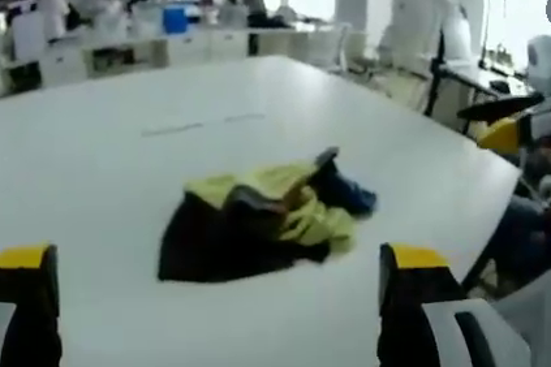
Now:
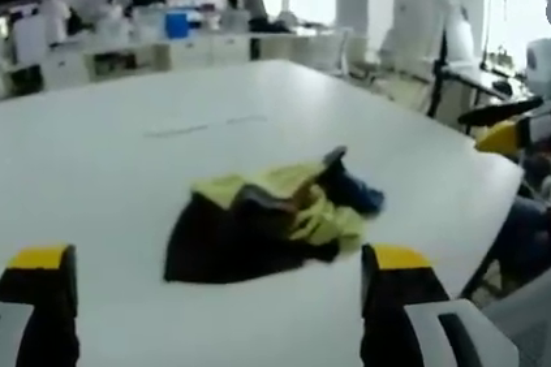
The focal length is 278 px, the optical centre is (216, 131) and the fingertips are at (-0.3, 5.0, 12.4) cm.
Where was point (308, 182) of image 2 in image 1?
[299, 183]
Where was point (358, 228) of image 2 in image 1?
[349, 229]
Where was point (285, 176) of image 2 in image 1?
[278, 176]
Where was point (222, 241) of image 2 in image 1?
[214, 241]
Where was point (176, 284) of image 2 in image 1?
[169, 283]
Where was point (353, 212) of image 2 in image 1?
[345, 213]
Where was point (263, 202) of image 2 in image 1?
[254, 203]
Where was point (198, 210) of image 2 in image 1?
[191, 209]
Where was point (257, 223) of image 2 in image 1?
[248, 223]
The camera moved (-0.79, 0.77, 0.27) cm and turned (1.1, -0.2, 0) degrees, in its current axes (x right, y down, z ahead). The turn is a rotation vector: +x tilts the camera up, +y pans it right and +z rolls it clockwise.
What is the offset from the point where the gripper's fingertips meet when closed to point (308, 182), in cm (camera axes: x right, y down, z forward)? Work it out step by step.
In image 1: (299, 183)
Lens distortion: small
Corrected for the turn = (299, 183) rotated by (-1.1, 0.2, 0) degrees = (300, 189)
Shift in x = 300 − 308 = -8 px, too small to triangulate
Depth by eye ≈ 33.7 cm
Right of the camera ≈ 11.7 cm
Down from the camera ≈ 6.6 cm
From the fingertips = (right, down, depth) − fingertips = (11.7, 6.6, 33.7) − (-0.3, 5.0, 12.4) = (12.0, 1.6, 21.3) cm
Between the fingers? no
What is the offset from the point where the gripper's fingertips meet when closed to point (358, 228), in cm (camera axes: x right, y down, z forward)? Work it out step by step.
In image 1: (349, 229)
Lens distortion: too large to triangulate
Depth by eye ≈ 29.3 cm
Right of the camera ≈ 17.5 cm
Down from the camera ≈ 11.9 cm
From the fingertips = (right, down, depth) − fingertips = (17.5, 11.9, 29.3) − (-0.3, 5.0, 12.4) = (17.8, 6.9, 16.9) cm
Between the fingers? no
